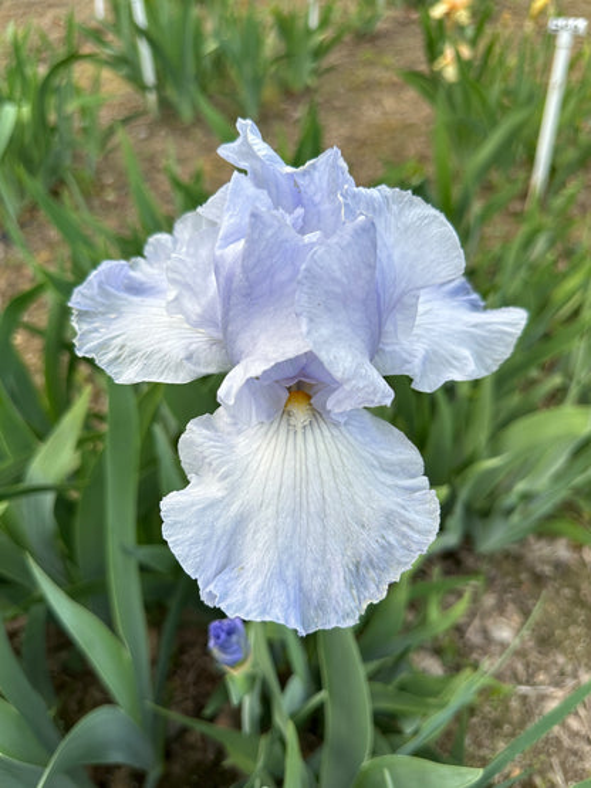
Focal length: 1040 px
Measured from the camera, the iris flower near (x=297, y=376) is 344 millimeters away.
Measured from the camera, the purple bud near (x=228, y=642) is 368 millimeters away.
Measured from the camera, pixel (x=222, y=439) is 346 millimeters away.
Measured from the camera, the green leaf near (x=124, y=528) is 405 millimeters away.
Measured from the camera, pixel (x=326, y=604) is 329 millimeters away.
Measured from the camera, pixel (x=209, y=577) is 331 millimeters away.
